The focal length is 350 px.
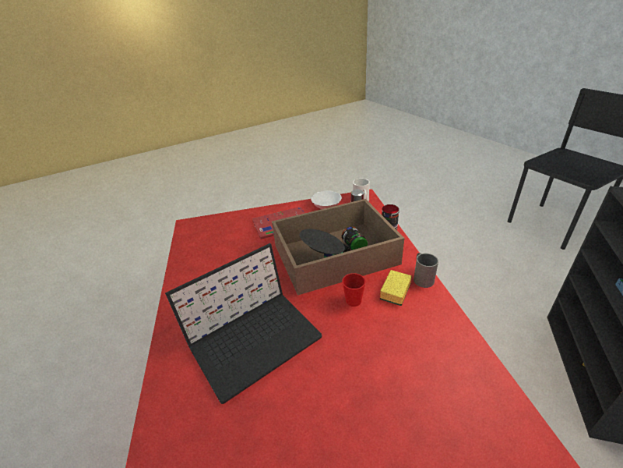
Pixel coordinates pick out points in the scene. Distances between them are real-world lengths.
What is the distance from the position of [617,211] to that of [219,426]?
1.667m

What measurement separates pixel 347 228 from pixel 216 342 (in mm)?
615

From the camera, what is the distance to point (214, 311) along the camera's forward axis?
1042 mm

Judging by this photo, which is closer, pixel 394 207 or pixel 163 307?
pixel 163 307

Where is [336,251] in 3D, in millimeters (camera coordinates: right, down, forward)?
(89, 61, 1231)

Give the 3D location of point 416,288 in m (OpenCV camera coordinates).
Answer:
(0.352, 0.185, 1.181)

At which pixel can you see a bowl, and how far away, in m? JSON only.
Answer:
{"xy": [326, 199], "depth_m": 1.686}

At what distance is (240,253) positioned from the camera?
4.598 feet

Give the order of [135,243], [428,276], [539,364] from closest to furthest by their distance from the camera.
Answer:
[428,276], [539,364], [135,243]

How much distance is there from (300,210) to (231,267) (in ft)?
2.135

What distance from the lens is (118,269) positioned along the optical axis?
7.820 ft

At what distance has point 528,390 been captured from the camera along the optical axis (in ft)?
5.006

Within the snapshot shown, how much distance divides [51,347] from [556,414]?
243.7cm

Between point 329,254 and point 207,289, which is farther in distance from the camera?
point 329,254

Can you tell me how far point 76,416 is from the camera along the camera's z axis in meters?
1.557

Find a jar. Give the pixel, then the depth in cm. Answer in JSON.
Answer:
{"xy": [353, 239], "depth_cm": 128.0}

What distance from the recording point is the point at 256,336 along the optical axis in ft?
3.431

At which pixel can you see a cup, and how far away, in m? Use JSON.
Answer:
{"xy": [353, 294], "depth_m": 1.091}

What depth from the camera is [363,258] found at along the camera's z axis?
1201 millimetres

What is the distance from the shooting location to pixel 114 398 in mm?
1619

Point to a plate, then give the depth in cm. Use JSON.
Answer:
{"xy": [322, 241], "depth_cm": 128.5}
